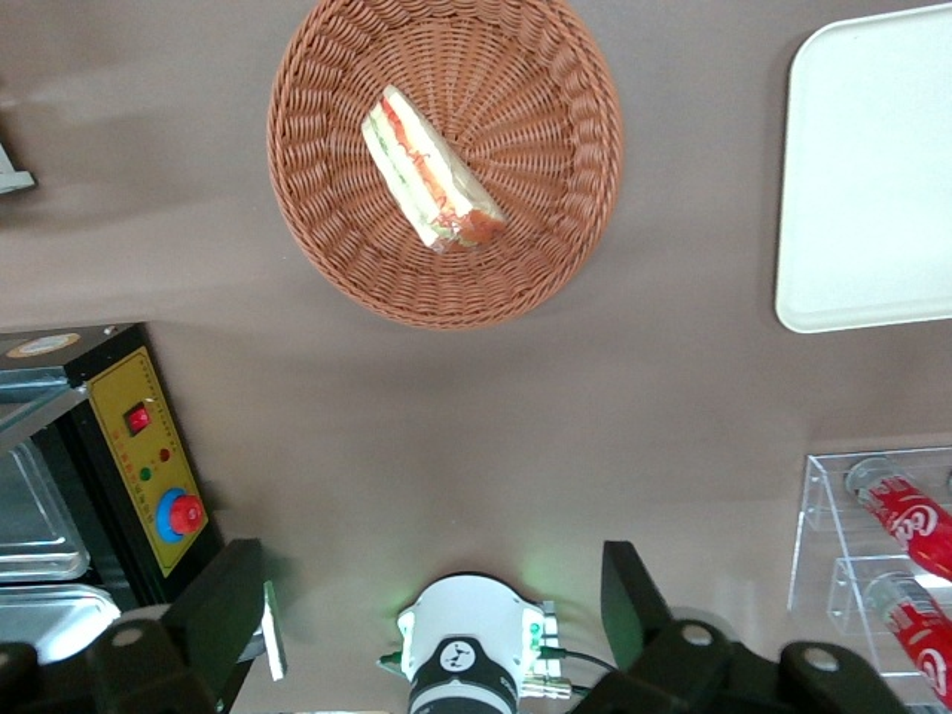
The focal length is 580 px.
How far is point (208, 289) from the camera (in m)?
0.589
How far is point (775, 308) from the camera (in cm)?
55.6
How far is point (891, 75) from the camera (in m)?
0.474
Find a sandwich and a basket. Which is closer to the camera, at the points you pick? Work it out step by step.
Sandwich: at (448, 207), depth ≈ 42.1 cm
Basket: at (507, 75), depth ≈ 47.8 cm
Compare the depths: 42.1 < 47.8
Closer to the camera: sandwich
